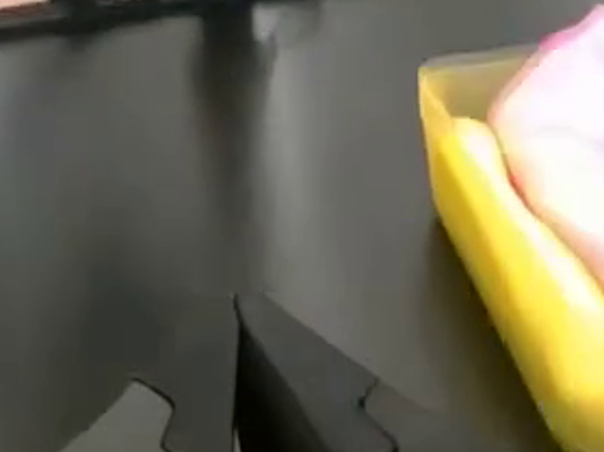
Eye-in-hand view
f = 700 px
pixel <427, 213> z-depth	36cm
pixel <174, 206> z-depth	38cm
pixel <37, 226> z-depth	37cm
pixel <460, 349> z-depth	29cm
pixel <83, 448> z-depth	6cm
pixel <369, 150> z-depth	42cm
